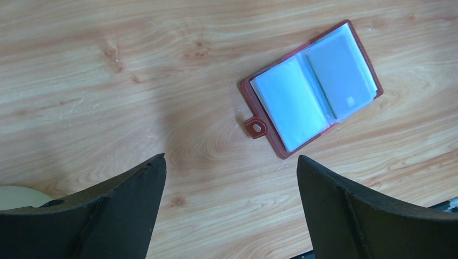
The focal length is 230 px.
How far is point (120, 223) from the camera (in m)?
0.09
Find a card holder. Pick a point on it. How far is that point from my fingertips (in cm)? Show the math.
Where the fingertips would meet: at (231, 159), depth ≈ 14.9 cm
Card holder: at (268, 122), depth ≈ 26.5 cm
Forward = object depth - fingertip depth = 26.5 - 14.9 = 11.6 cm
Right of the fingertips ≈ 4.1 cm
Down from the fingertips ≈ -2.8 cm
Total distance = √(forward² + right² + down²) = √(11.6² + 4.1² + (-2.8)²) = 12.6 cm
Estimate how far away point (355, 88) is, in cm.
27.9
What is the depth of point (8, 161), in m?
0.23
